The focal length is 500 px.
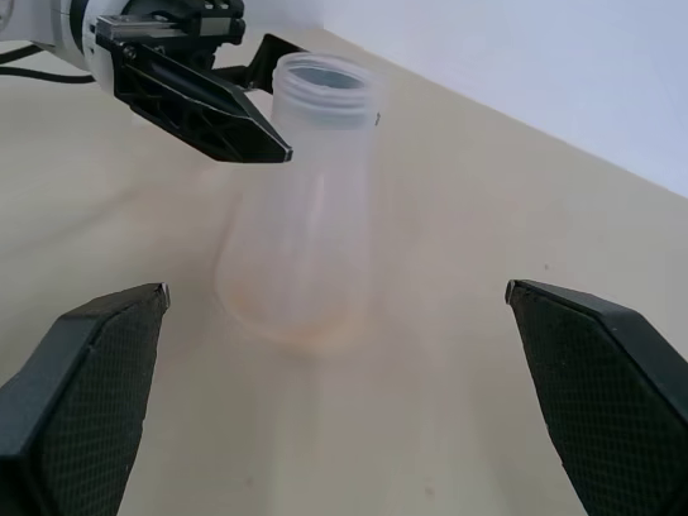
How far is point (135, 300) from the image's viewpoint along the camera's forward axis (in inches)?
3.34

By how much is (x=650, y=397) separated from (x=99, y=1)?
0.773ft

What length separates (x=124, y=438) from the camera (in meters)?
0.07

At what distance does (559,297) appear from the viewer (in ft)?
0.28

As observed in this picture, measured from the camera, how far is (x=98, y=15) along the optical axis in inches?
7.85

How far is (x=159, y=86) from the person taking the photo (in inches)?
7.00

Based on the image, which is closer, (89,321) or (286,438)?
(89,321)

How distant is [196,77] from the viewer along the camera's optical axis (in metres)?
0.18

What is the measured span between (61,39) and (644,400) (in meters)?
0.26

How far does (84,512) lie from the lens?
62 mm

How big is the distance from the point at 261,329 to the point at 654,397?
200mm

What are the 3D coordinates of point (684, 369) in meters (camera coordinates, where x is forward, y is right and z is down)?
(0.067, 0.044, 0.015)

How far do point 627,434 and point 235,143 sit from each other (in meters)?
0.15

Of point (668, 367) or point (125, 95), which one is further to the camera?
point (125, 95)

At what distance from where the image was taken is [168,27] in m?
0.20

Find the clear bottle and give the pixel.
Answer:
[300, 221]

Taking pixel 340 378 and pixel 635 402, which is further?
pixel 340 378

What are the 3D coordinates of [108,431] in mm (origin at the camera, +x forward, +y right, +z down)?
(69, -34, 25)
